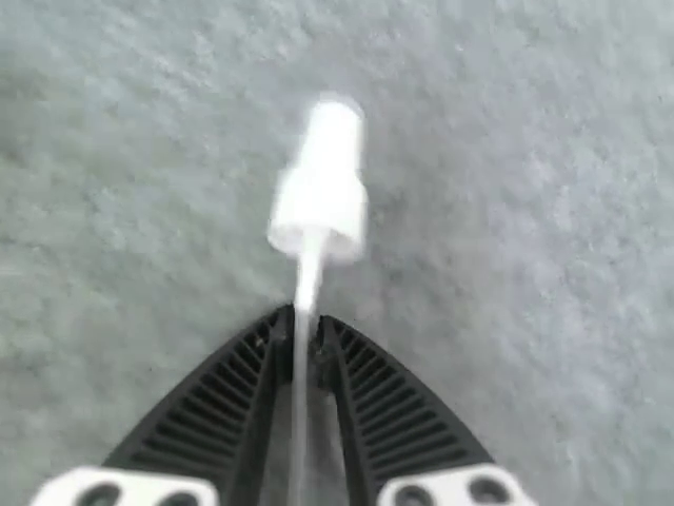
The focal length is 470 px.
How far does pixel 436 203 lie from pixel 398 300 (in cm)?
4.1

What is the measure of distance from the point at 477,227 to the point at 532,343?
4.7 cm

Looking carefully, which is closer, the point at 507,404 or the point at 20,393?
the point at 20,393

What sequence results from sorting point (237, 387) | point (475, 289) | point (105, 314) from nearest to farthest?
1. point (237, 387)
2. point (105, 314)
3. point (475, 289)

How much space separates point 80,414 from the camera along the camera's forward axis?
128 mm

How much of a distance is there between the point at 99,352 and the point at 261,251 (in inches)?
2.14

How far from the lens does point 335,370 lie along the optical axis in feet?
0.374

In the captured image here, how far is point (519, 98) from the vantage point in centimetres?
20.3

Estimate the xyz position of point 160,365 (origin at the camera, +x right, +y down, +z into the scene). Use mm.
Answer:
(-53, 32, 137)

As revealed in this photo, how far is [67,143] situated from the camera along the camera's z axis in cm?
14.3

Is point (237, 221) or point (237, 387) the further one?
point (237, 221)

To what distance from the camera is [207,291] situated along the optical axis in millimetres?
146

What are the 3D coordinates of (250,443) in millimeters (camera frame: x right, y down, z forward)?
(-19, 37, 93)

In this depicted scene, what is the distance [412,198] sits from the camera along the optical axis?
0.176 metres

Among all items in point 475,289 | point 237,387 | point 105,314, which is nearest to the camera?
point 237,387

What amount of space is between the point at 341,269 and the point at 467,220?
0.054m

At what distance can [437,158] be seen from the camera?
0.602 ft

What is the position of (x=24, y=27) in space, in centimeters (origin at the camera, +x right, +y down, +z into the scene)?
(-10.0, -7.0, 14.6)

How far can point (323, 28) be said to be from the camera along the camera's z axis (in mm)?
182

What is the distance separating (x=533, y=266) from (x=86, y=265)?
15.4 cm

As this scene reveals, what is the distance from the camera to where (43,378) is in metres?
0.128

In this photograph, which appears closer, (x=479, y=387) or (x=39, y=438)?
(x=39, y=438)

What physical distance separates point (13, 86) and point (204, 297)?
85mm
